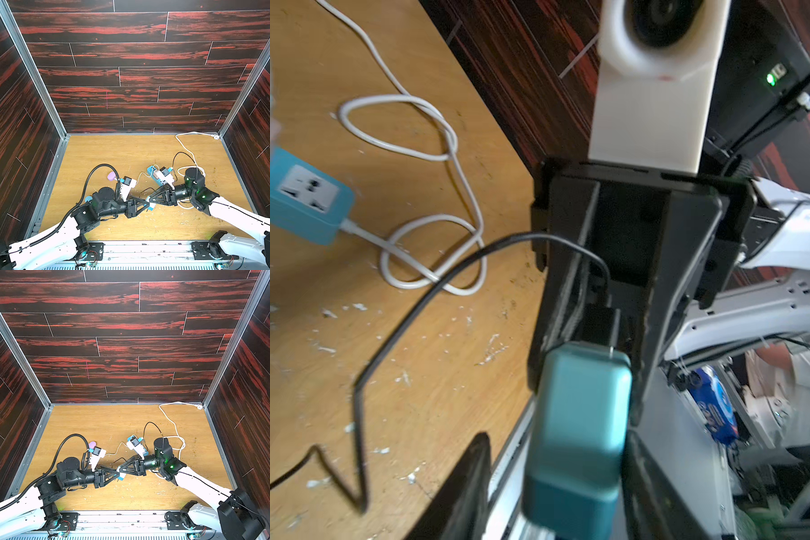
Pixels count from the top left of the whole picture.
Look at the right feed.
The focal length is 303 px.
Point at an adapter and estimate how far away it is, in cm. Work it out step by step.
Position in the image: (579, 434)
Opposite edges: (530, 435), (624, 447)
Size in the image = √((624 − 530)² + (447 − 435)²) = 95 px
True size ≈ 2.5 cm
Distance = focal length × true size ÷ size in the image = 303 × 2.5 ÷ 95 = 8.0 cm
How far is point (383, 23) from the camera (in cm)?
48.5
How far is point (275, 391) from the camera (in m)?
0.211
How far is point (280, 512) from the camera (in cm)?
18.9
